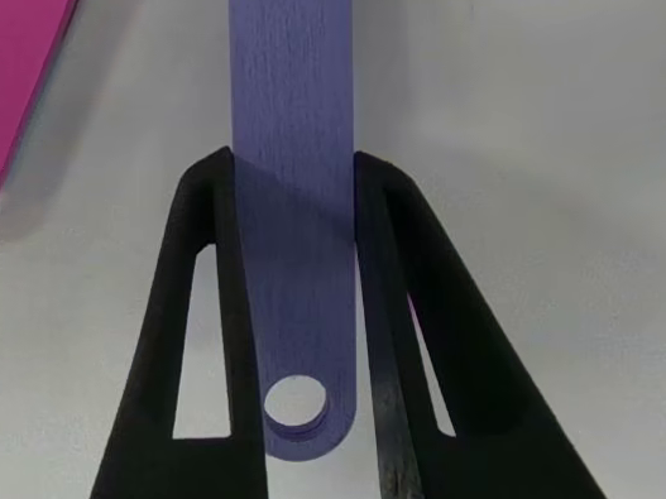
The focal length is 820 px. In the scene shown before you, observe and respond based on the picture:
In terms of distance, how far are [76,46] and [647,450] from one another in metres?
0.128

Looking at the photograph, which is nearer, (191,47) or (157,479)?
(157,479)

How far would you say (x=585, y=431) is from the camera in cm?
16.0

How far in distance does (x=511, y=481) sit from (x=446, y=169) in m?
0.073

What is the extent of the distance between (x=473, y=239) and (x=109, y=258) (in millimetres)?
63

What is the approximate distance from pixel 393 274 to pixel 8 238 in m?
0.072

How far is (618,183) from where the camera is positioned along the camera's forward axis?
0.146 m

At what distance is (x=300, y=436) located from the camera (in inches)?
4.87

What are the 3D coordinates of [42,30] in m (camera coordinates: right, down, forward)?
(-0.044, -0.033, 0.117)

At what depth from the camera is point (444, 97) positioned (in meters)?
0.138

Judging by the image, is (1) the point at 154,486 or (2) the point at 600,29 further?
(2) the point at 600,29

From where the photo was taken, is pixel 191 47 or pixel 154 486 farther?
pixel 191 47

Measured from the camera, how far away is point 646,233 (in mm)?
150

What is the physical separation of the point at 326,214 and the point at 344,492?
0.064m

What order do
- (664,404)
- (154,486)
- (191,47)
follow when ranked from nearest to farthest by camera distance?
(154,486) → (191,47) → (664,404)

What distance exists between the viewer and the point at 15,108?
4.72 inches

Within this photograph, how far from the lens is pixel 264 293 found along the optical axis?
12.1 centimetres

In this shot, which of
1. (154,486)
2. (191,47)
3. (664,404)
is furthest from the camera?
(664,404)

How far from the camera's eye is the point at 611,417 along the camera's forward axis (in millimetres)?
160

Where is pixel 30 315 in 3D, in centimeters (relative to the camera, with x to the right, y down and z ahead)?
(-5.4, 1.2, 14.0)

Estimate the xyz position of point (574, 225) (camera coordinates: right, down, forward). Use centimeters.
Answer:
(4.1, -0.4, 14.8)

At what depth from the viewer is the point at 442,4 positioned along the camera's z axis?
133mm

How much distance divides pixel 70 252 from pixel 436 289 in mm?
67
